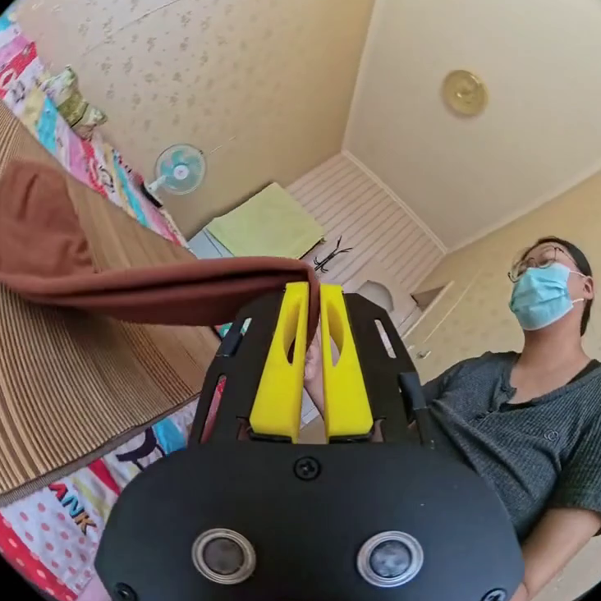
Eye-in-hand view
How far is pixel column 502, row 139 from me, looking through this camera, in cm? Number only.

147.4

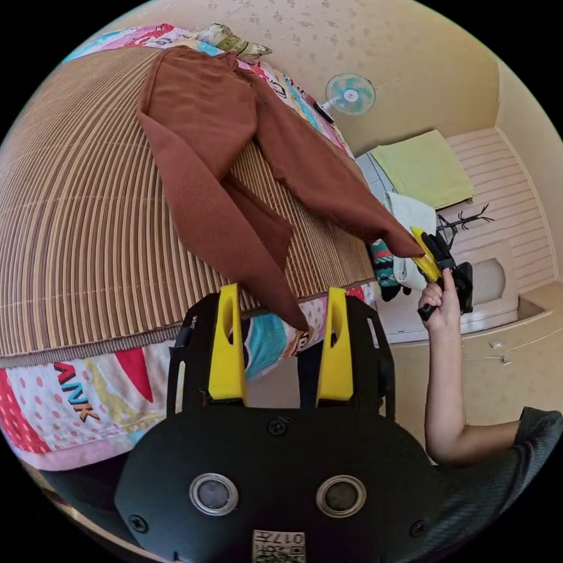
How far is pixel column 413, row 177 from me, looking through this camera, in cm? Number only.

172.6

